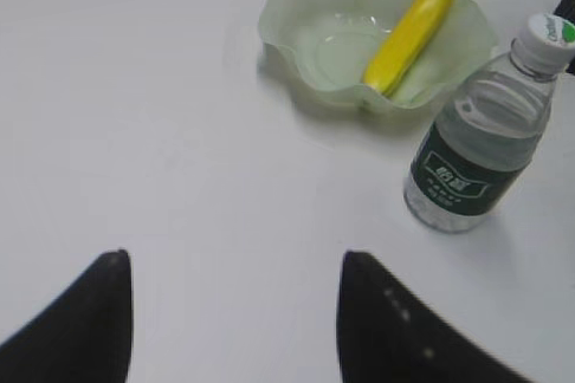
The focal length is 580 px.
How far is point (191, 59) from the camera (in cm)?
54.0
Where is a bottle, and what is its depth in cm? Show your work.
Location: (485, 134)
Opposite edges: (420, 218), (572, 24)
Size in the image = √((572 − 420)² + (218 − 24)²) = 246 px
Real size ≈ 16.7 cm
Distance from the camera = focal length × real size / size in the image = 580 × 16.7 / 246 = 39.4 cm
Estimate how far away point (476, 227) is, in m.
0.439
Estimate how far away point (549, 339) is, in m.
0.383
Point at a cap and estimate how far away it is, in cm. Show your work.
Location: (546, 45)
Opposite edges: (529, 67), (565, 19)
Size in the image = √((565 − 529)² + (67 − 19)²) = 60 px
Real size ≈ 3.3 cm
Distance from the camera = focal length × real size / size in the image = 580 × 3.3 / 60 = 31.9 cm
